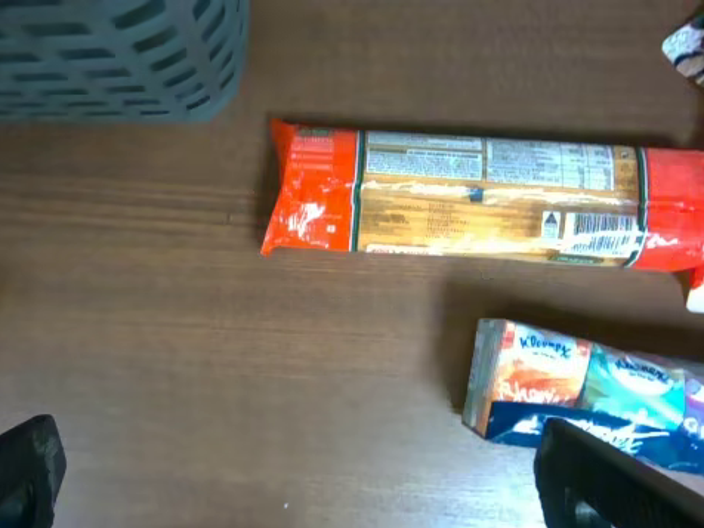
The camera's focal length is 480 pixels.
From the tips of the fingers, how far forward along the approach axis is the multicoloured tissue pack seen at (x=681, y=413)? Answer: 137 mm.
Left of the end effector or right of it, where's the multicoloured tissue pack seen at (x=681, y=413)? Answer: Right.
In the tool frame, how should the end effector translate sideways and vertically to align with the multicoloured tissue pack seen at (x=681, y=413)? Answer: 211 mm to the right; 114 mm down.
